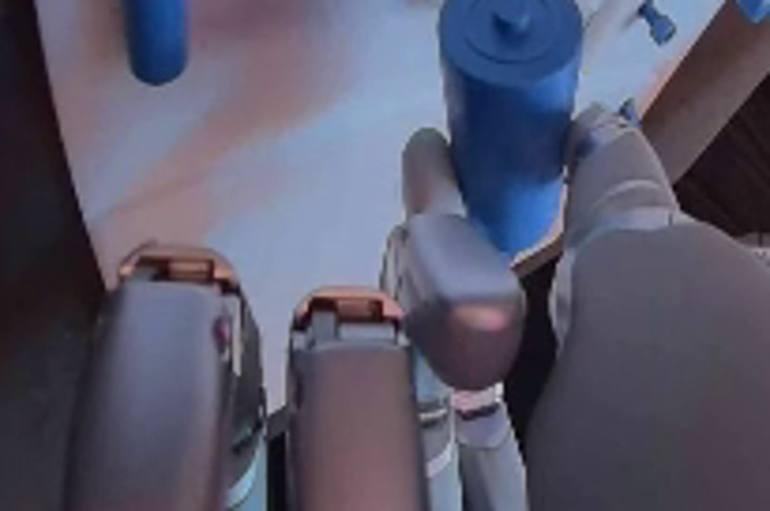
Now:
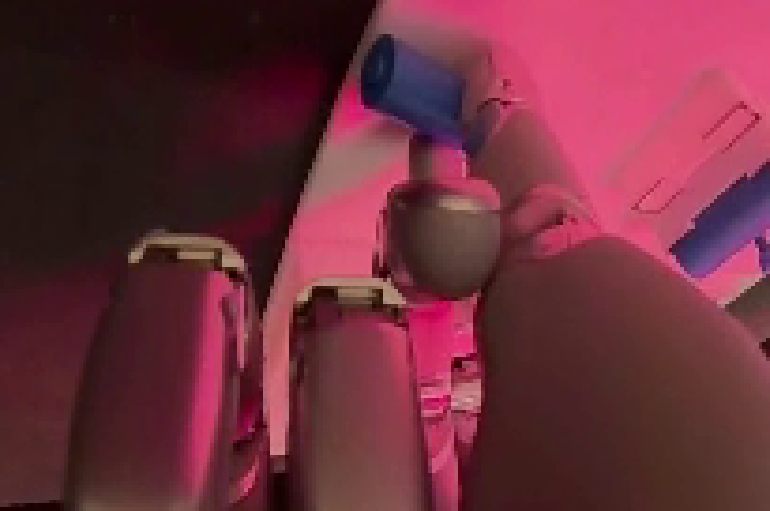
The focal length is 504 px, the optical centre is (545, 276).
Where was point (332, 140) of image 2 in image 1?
[64, 94]
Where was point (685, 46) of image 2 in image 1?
out of view
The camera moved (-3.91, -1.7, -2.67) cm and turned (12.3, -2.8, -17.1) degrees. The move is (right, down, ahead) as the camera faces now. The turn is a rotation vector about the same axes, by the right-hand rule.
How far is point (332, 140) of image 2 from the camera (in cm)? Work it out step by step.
In image 1: (64, 94)
Lens distortion: too large to triangulate
Depth ≈ 12.1 cm
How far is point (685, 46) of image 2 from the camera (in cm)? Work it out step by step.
In image 1: out of view, so can't triangulate
Depth ≈ 14.1 cm
